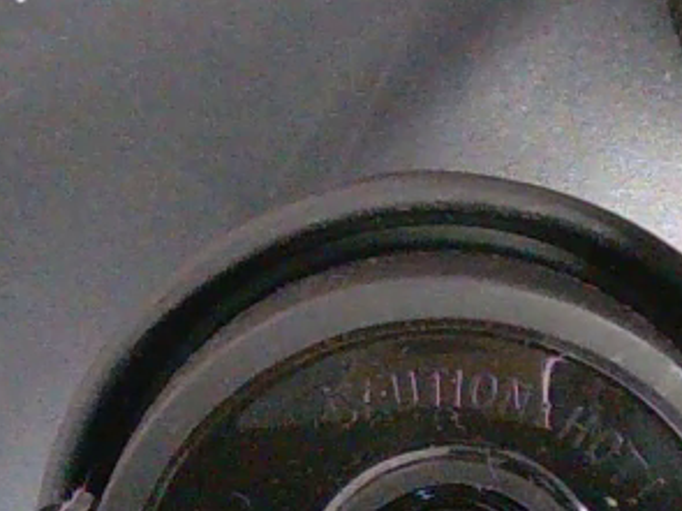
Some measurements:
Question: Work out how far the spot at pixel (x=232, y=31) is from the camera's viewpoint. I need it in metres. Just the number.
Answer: 0.206

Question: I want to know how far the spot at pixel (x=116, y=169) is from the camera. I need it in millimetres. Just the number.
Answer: 210

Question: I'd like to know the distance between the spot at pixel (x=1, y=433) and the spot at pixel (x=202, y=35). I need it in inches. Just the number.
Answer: 4.0

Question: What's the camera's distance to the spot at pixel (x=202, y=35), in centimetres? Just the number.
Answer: 20.6

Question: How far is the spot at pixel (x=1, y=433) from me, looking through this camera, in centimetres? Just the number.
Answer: 21.6

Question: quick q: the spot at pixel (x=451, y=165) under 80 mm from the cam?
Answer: no

